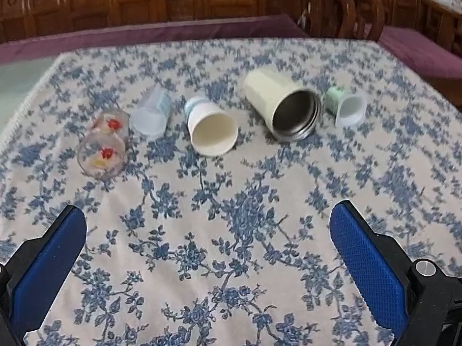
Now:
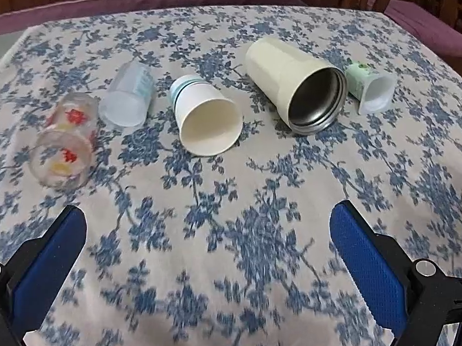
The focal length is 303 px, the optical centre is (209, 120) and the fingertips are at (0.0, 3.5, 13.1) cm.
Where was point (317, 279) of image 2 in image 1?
[289, 242]
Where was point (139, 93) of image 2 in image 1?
[161, 110]
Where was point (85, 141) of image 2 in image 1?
[121, 142]
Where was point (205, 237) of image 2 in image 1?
[206, 210]
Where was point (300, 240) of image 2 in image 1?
[277, 214]
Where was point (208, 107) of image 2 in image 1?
[211, 119]
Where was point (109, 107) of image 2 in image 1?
[136, 120]
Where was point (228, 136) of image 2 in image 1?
[227, 141]
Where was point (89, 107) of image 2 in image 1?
[122, 119]
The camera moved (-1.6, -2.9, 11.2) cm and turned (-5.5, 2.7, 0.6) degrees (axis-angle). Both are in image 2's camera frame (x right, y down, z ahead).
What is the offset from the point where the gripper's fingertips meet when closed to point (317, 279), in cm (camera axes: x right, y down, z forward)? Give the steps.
In image 1: (289, 242)
Lens distortion: too large to triangulate
Estimated depth ≈ 22.0 cm
Right of the camera ≈ 9.2 cm
Down from the camera ≈ 13.5 cm
Offset = (right, down, depth) − fingertips = (9.2, 13.5, 22.0) − (0.0, 3.5, 13.1) = (9.2, 10.0, 8.9) cm
Would closing now pinch that exact spot? no
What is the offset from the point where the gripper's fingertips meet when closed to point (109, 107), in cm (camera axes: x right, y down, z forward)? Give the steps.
In image 1: (136, 120)
Lens distortion: too large to triangulate
Estimated depth ≈ 35.2 cm
Right of the camera ≈ -12.1 cm
Down from the camera ≈ -1.6 cm
Offset = (right, down, depth) − fingertips = (-12.1, -1.6, 35.2) − (0.0, 3.5, 13.1) = (-12.1, -5.1, 22.1) cm
Would closing now pinch that exact spot? no
